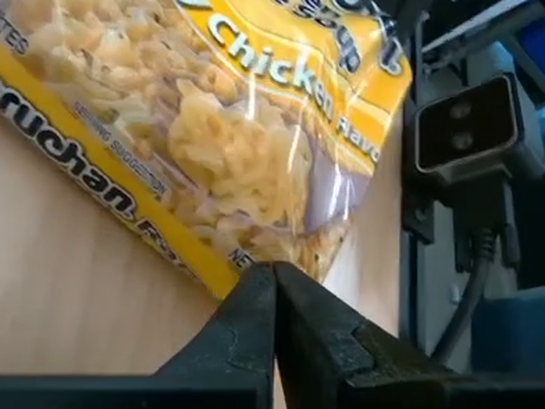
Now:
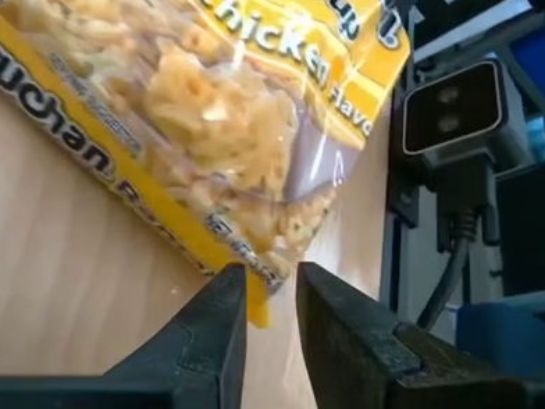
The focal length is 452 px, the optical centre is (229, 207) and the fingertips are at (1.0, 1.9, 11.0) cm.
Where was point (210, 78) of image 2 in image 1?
[230, 117]
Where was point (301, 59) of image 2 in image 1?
[311, 92]
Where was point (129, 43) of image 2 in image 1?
[151, 88]
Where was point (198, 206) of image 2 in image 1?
[222, 243]
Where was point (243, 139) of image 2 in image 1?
[264, 176]
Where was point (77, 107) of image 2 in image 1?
[100, 153]
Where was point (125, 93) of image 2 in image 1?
[149, 137]
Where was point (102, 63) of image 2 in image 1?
[125, 109]
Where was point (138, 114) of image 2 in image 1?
[161, 157]
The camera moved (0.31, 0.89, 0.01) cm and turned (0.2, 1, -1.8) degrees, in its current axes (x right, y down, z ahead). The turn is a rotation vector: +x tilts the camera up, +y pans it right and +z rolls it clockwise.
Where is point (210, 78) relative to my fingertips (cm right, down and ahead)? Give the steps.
Same point in image 1: (230, 117)
Lens distortion: small
Without the rotation = (230, 117) rotated by (-0.2, -1, 1.8) degrees = (225, 119)
Shift in y = 119 - 78 = 41 px
Pixels from centre = 119 - 207 = -88 px
Depth = (focal length * move down - pixels from centre * move ahead) / shift = (452 * 0.89 - (-88) * 0.01) / 41 = (402.28 - (-0.88)) / 41 = 403.16 / 41 = 9.8 cm
Right of the camera = (x - centre x) * depth / focal length = (210 - 229) * 9.8 / 452 = -0.4 cm
Down from the camera = (y - centre y) * depth / focal length = (78 - 207) * 9.8 / 452 = -2.8 cm
Offset = (right, down, depth) - fingertips = (-0.4, -2.8, 9.8) - (1.0, 1.9, 11.0) = (-1.4, -4.7, -1.2) cm
Between the fingers? no
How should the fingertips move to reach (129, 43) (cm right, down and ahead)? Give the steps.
Same point in image 1: (151, 88)
Lens distortion: small
Without the rotation = (151, 88) rotated by (-0.2, -1, 1.8) degrees = (147, 87)
Shift in y = 87 - 43 = 44 px
Pixels from centre = 87 - 207 = -120 px
Depth = (focal length * move down - pixels from centre * move ahead) / shift = (452 * 0.89 - (-120) * 0.01) / 44 = (402.28 - (-1.2)) / 44 = 403.48 / 44 = 9.2 cm
Right of the camera = (x - centre x) * depth / focal length = (129 - 229) * 9.2 / 452 = -2.0 cm
Down from the camera = (y - centre y) * depth / focal length = (43 - 207) * 9.2 / 452 = -3.3 cm
Offset = (right, down, depth) - fingertips = (-2.0, -3.3, 9.2) - (1.0, 1.9, 11.0) = (-3.0, -5.2, -1.8) cm
Between the fingers? no
